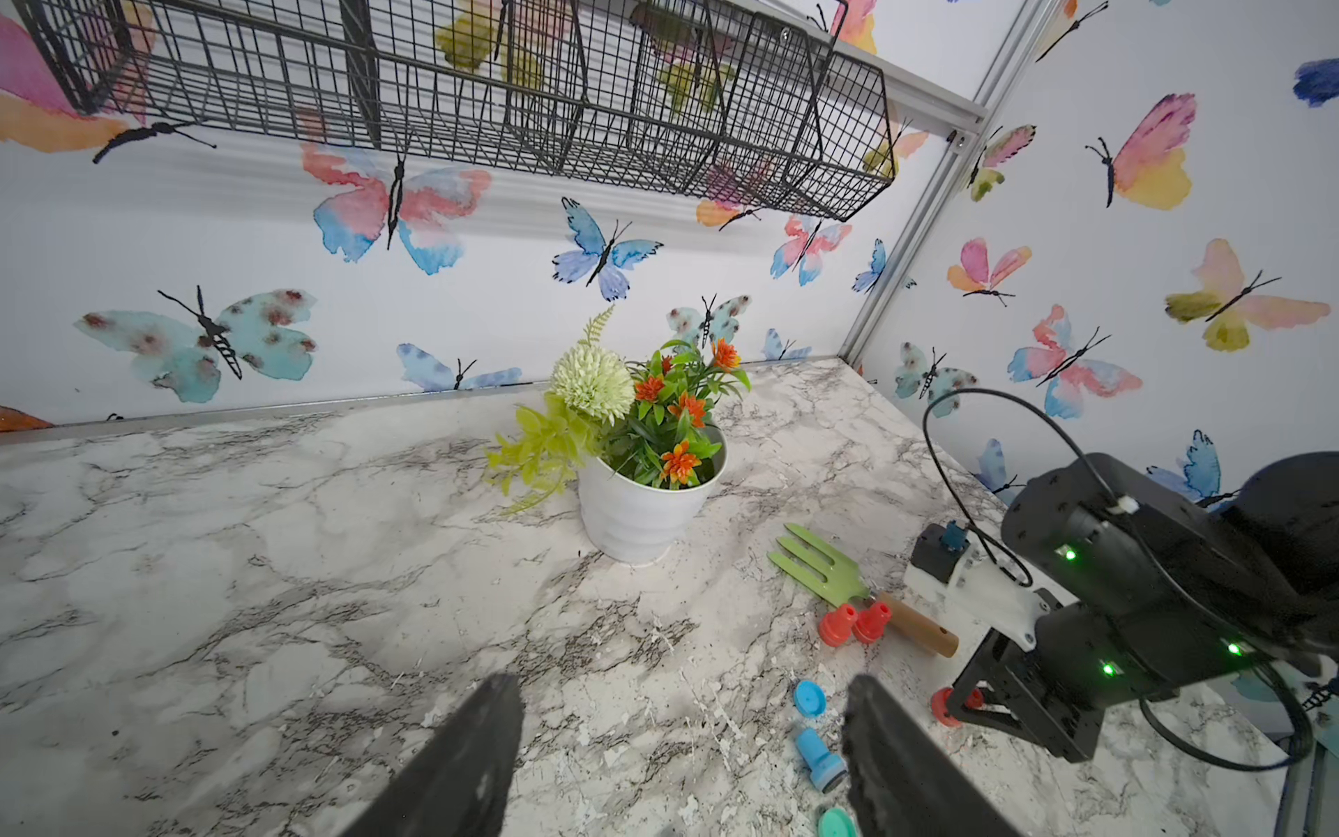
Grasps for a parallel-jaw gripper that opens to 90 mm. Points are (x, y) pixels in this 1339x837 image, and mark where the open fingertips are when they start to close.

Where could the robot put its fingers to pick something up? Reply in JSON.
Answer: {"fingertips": [[815, 617], [853, 644]]}

